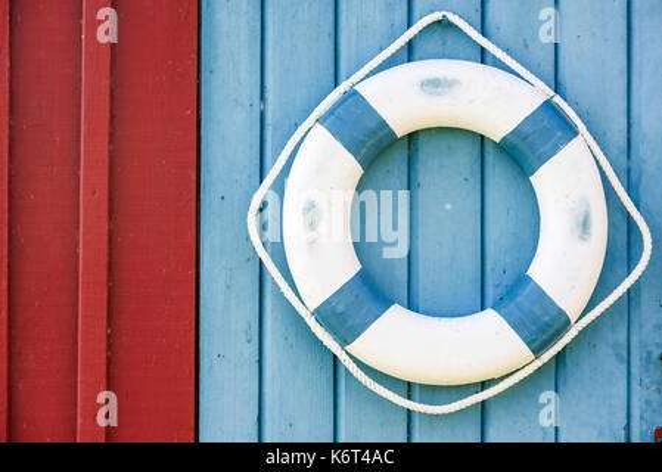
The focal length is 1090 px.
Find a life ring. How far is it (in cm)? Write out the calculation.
Pixel: (534, 157)
Endpoints: (333, 106), (558, 337)
Span in pixels = √((558 − 333)² + (337 − 106)²) = 322 px
True span ≈ 72.0 cm
Distance from the camera = focal length × true span ÷ span in pixels = 1090 × 72.0 ÷ 322 = 243.7 cm
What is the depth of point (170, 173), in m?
2.53
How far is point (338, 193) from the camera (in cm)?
246.0
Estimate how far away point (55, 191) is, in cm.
252.3
